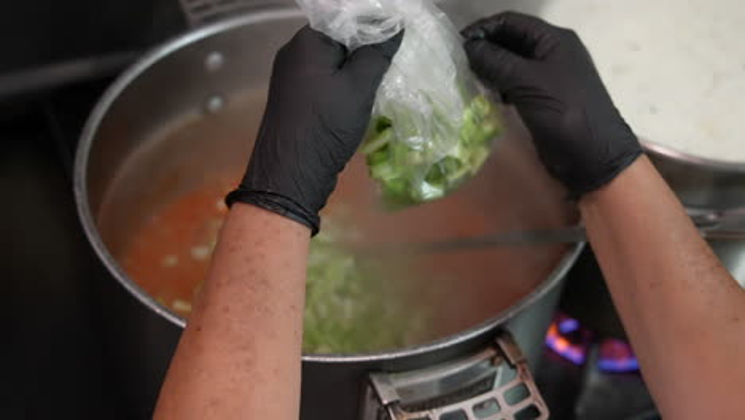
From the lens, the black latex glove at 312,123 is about 33.9 in away.
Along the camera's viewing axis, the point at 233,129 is 48.0 in out.
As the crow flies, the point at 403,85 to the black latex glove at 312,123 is 3.8 in.
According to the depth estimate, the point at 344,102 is 34.0 in from the camera.
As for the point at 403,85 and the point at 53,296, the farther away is the point at 53,296.
